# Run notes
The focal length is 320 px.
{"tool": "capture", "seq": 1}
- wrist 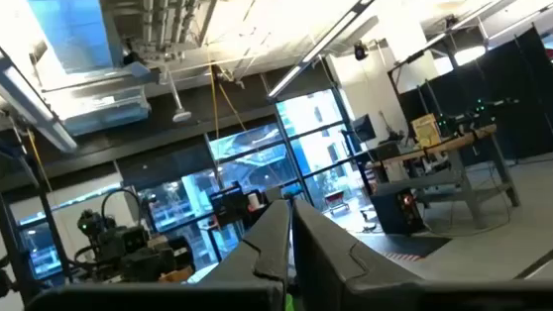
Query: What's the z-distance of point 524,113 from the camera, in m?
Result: From where the picture was taken, point 524,113 is about 4.29 m away.
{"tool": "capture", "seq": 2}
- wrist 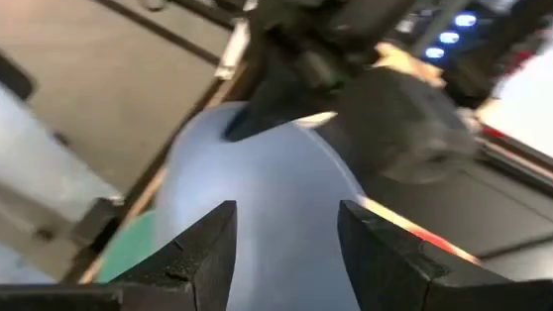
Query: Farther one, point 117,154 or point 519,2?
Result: Ranking point 117,154 and point 519,2 by depth, the farther comes out as point 117,154.
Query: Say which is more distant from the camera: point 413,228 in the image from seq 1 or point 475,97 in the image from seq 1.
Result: Comparing point 475,97 in the image from seq 1 and point 413,228 in the image from seq 1, the more distant object is point 475,97 in the image from seq 1.
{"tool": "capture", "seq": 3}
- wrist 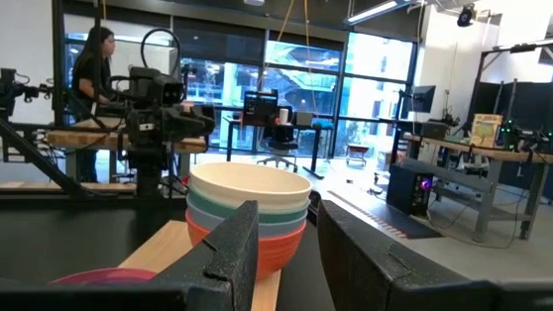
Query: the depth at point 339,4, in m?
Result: Looking through the camera, point 339,4 is about 4.67 m away.
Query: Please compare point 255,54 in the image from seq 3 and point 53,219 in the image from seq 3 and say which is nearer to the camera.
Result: The nearer to the camera, of point 255,54 in the image from seq 3 and point 53,219 in the image from seq 3, is point 53,219 in the image from seq 3.
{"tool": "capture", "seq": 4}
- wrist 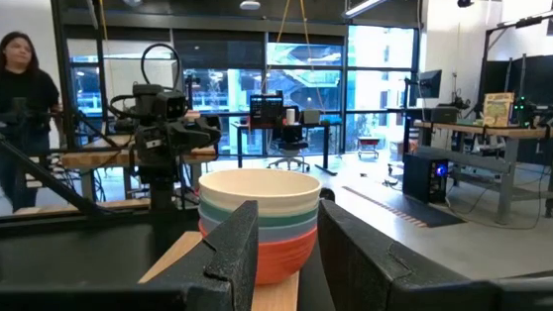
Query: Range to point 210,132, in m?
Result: The image puts point 210,132 at a depth of 0.59 m.
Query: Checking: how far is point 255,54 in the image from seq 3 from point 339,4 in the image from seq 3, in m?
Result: The real-world distance between point 255,54 in the image from seq 3 and point 339,4 in the image from seq 3 is approximately 1.44 m.
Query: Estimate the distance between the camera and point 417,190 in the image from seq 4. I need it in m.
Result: The image puts point 417,190 in the image from seq 4 at a depth of 3.52 m.
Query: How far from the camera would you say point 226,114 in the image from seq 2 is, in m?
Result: Measured from the camera, point 226,114 in the image from seq 2 is 0.21 m away.
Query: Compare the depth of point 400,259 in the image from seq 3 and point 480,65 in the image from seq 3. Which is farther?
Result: Depth comparison of point 400,259 in the image from seq 3 and point 480,65 in the image from seq 3: the farther is point 480,65 in the image from seq 3.
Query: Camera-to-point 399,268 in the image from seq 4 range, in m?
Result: Point 399,268 in the image from seq 4 sits 0.06 m from the camera.
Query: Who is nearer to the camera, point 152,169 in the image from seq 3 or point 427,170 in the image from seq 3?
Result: The nearer to the camera, of point 152,169 in the image from seq 3 and point 427,170 in the image from seq 3, is point 152,169 in the image from seq 3.
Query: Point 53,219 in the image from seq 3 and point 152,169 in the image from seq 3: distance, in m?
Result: Between point 53,219 in the image from seq 3 and point 152,169 in the image from seq 3, the distance is 0.21 m.
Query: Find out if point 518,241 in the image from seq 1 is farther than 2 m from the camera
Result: yes
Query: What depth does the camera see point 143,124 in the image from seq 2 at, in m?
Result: The camera is separated from point 143,124 in the image from seq 2 by 1.39 m.
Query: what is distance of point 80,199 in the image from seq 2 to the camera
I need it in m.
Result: Relative to the camera, point 80,199 in the image from seq 2 sits at a depth of 0.70 m.
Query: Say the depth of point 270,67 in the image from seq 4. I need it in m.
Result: Point 270,67 in the image from seq 4 lies at roughly 4.54 m from the camera.
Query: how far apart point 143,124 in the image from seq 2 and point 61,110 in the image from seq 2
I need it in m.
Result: The direct distance between point 143,124 in the image from seq 2 and point 61,110 in the image from seq 2 works out to 0.34 m.
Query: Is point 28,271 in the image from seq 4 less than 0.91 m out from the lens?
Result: yes
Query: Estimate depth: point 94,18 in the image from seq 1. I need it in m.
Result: From the lens, point 94,18 in the image from seq 1 is about 2.35 m away.
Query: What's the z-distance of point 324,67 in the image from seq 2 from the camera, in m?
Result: As far as I can tell, point 324,67 in the image from seq 2 is 0.17 m from the camera.
